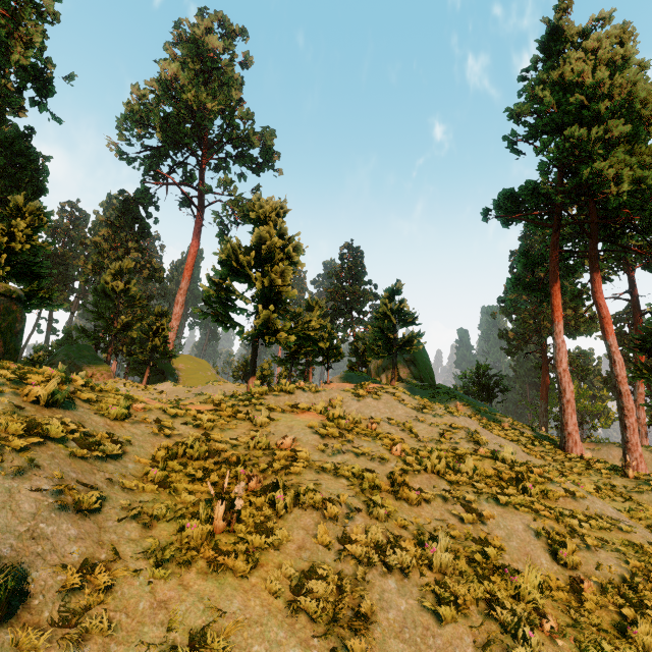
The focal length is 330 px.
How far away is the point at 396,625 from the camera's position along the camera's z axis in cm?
419

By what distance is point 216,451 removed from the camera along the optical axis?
24.0ft

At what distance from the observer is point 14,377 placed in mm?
6266

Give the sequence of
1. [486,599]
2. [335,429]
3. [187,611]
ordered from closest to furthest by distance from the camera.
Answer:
[187,611] < [486,599] < [335,429]

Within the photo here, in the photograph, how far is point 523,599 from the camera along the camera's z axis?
4.82 metres

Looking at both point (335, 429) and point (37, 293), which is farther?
point (37, 293)

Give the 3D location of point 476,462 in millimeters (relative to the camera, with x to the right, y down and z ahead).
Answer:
(4696, 4250, 10188)

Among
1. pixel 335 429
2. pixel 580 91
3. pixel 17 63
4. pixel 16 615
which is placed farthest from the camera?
pixel 17 63

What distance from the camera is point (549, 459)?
13.4m

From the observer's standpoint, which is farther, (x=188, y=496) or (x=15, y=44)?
(x=15, y=44)

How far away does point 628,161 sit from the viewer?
15242 mm

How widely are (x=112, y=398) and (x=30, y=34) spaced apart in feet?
80.8

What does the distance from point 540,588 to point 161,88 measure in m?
54.8

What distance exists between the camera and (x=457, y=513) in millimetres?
6809

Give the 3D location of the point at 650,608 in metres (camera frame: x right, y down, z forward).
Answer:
(5.29, 4.61, 5.31)

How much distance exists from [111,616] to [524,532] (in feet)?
23.5

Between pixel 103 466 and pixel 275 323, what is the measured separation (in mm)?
8790

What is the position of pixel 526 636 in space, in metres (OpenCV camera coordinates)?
(2.57, 3.98, 4.18)

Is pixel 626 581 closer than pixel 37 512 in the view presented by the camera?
No

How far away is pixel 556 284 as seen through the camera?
1678cm

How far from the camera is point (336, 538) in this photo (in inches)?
206

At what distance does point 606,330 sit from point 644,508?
27.8 feet

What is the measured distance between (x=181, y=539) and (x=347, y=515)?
2.71 m
